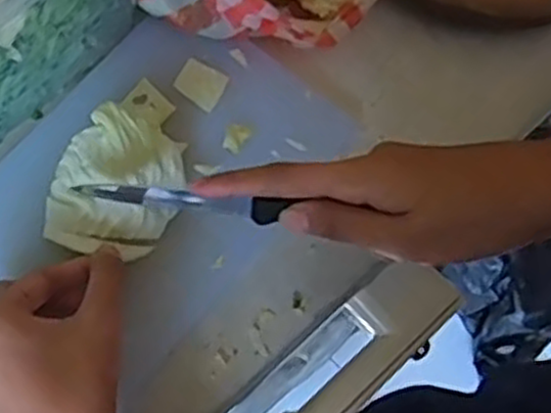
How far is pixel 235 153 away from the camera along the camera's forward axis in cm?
45.6

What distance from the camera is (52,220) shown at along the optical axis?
0.42 metres

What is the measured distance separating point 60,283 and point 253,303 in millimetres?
109

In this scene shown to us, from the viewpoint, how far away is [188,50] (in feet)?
1.55

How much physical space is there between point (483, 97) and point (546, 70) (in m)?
0.04

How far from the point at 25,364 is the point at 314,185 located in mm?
158

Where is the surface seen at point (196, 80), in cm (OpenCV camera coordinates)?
(-4.8, -7.7, 46.8)

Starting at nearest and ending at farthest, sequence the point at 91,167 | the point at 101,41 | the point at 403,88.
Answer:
the point at 91,167 < the point at 101,41 < the point at 403,88

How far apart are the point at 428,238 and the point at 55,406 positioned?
0.593 ft

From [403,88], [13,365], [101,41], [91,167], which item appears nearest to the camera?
[13,365]

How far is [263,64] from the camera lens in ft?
1.58

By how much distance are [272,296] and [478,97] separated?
195mm

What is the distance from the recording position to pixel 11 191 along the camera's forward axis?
427mm

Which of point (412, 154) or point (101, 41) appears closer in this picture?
point (412, 154)

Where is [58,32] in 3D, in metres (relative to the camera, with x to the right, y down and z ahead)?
(-0.115, -0.092, 0.399)

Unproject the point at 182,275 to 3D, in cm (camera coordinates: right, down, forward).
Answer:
(-5.3, 3.9, 43.2)

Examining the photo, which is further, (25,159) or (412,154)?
(25,159)

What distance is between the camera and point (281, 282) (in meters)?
0.44

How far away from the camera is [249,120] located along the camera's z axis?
0.47 meters

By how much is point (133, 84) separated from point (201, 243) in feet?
0.36

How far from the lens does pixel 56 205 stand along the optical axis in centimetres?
41.4

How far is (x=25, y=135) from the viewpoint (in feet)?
1.49

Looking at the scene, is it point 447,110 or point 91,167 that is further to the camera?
point 447,110
